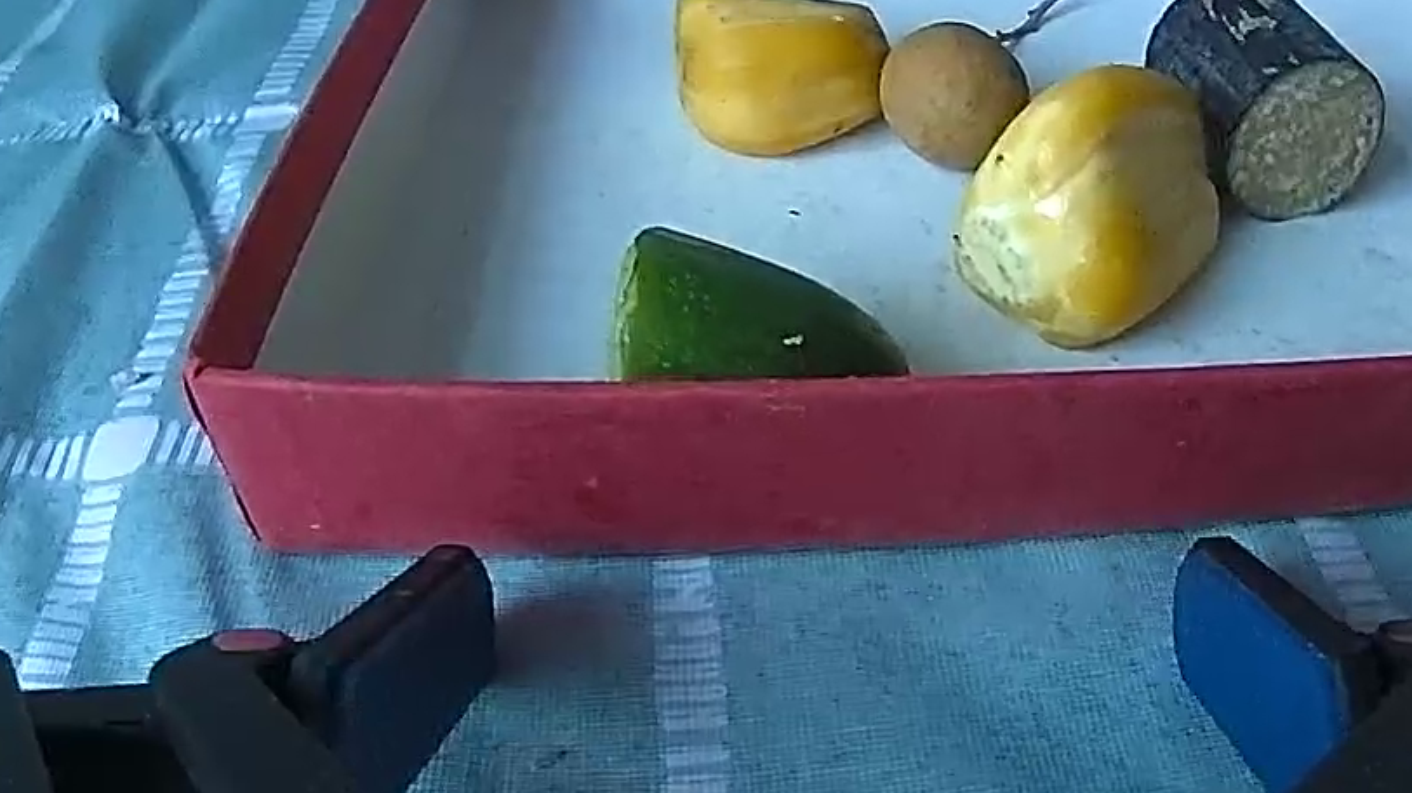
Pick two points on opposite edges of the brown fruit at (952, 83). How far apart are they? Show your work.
Physical size ≈ 2.6 cm
Edges: (906, 144), (992, 33)
Size in pixels = sqrt((992 - 906)^2 + (144 - 33)^2) = 140 px
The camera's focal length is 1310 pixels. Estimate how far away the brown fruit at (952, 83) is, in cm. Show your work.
Depth = focal length * physical size / size in pixels = 1310 * 2.6 / 140 = 24.3 cm
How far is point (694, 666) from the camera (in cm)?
15.6
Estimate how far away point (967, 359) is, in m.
0.20
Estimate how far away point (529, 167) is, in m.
0.24
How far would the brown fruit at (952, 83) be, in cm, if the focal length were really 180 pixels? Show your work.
Depth = focal length * physical size / size in pixels = 180 * 2.6 / 140 = 3.3 cm
